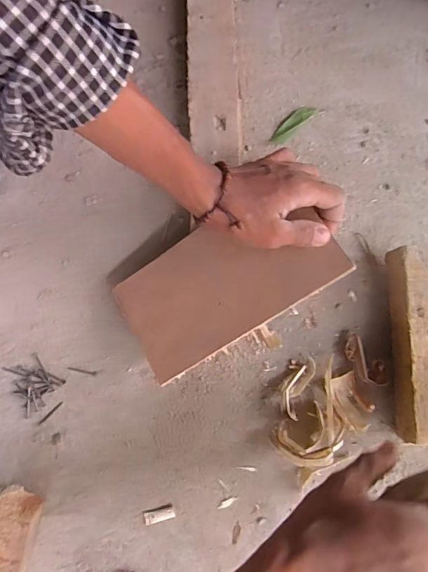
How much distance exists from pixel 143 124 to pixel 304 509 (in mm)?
301

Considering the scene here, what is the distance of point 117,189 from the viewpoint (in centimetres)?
46.2

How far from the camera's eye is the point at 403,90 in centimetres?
49.3

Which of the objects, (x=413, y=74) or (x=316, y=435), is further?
(x=413, y=74)

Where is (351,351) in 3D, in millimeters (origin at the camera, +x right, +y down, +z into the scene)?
(144, 68, 429)

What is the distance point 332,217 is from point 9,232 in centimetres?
34.2

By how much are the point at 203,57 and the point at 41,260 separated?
284mm

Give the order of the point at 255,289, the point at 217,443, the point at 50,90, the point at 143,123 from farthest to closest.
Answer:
the point at 217,443 > the point at 255,289 > the point at 143,123 > the point at 50,90

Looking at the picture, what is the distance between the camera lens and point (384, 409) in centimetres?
42.5

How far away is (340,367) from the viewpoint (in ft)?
1.42

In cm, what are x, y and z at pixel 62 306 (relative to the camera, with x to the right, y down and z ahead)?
(-16.3, 2.1, 43.8)

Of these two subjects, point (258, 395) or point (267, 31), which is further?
point (267, 31)

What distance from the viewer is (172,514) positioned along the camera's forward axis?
0.40 metres

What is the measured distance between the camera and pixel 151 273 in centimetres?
41.1

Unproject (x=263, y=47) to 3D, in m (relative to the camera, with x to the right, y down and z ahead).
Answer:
(0.060, -0.289, 0.496)

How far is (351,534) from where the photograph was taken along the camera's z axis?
269 mm

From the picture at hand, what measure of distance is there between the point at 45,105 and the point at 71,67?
3.2 centimetres

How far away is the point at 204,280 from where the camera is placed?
395 millimetres

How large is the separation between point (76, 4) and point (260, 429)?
1.265ft

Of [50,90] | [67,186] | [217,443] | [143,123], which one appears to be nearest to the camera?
[50,90]

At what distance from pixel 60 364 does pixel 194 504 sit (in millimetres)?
196

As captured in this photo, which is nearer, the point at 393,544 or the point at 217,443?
the point at 393,544

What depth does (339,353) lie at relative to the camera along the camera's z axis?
436 millimetres
